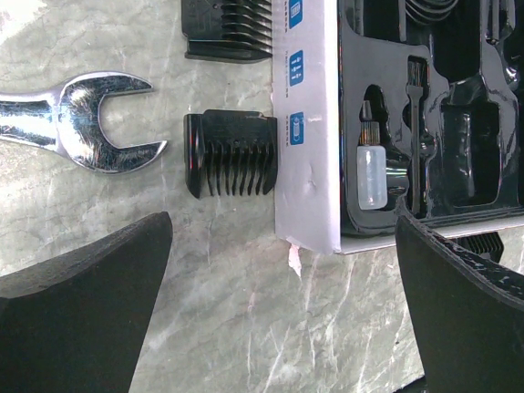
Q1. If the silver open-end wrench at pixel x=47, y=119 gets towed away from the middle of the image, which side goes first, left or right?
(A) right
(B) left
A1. B

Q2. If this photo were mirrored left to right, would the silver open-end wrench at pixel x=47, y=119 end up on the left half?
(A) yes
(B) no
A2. B

